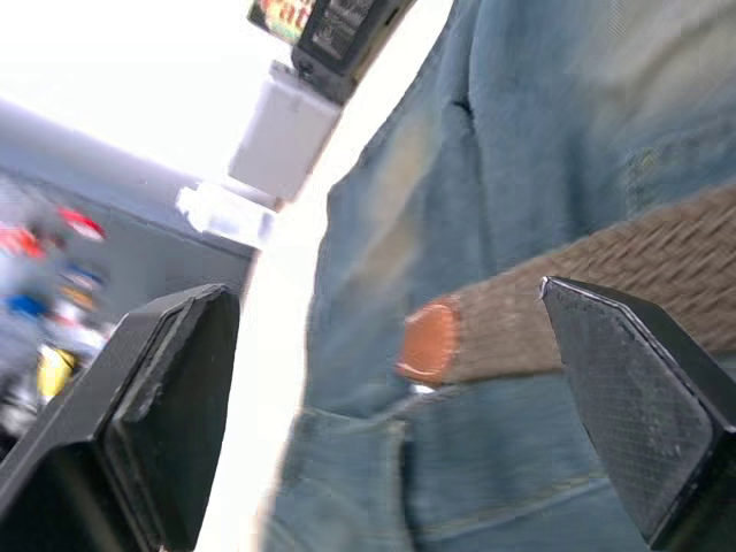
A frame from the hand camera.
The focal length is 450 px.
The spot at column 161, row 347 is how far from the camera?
~6.7 centimetres
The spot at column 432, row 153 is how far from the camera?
~30.6 centimetres
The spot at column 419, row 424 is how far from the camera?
~20.4 centimetres
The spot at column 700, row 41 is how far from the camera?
~15.4 centimetres
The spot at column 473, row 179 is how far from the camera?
~24.6 centimetres
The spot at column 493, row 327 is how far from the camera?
~17.2 centimetres
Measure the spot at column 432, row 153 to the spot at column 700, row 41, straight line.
~16.8 centimetres
